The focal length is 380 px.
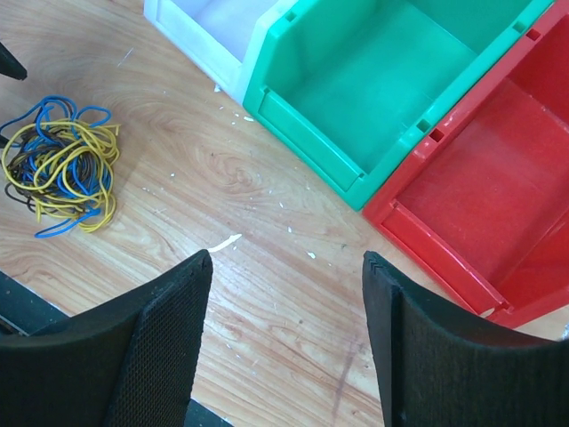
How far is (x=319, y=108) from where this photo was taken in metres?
0.313

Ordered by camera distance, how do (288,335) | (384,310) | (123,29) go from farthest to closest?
(123,29) > (288,335) > (384,310)

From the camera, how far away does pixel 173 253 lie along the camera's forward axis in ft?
1.020

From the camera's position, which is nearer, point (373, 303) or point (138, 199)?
point (373, 303)

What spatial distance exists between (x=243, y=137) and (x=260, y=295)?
5.13 inches

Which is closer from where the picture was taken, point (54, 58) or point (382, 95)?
point (382, 95)

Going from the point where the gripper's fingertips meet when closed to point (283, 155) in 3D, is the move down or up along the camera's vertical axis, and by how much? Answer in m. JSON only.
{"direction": "up", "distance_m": 0.066}

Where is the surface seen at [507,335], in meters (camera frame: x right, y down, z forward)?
(0.041, 0.023, 0.069)

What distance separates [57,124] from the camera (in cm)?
29.1

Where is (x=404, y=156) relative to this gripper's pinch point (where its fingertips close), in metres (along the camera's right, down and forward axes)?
(0.070, -0.053, 0.076)

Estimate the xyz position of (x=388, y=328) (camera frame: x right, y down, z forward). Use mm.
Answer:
(29, 32, 105)

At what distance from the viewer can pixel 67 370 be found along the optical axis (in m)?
0.059

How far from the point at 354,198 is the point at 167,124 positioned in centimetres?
17.7

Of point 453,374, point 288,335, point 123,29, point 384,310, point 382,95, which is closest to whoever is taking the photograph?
point 453,374

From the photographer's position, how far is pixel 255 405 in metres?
0.282

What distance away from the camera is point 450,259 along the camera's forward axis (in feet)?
0.791

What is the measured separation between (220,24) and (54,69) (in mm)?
158

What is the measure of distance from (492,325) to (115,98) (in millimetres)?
352

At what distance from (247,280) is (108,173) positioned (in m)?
0.146

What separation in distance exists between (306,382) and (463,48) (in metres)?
0.293

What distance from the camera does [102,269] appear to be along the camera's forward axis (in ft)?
1.038

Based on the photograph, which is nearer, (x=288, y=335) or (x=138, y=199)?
(x=288, y=335)

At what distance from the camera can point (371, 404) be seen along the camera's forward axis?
271 millimetres

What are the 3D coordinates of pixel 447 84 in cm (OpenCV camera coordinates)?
(13.3, -10.5, 30.3)

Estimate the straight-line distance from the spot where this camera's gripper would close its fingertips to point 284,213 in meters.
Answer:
0.157

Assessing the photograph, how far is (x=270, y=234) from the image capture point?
0.303 metres

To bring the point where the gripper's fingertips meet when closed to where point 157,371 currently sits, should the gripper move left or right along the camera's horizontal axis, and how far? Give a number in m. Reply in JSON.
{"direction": "left", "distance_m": 0.033}
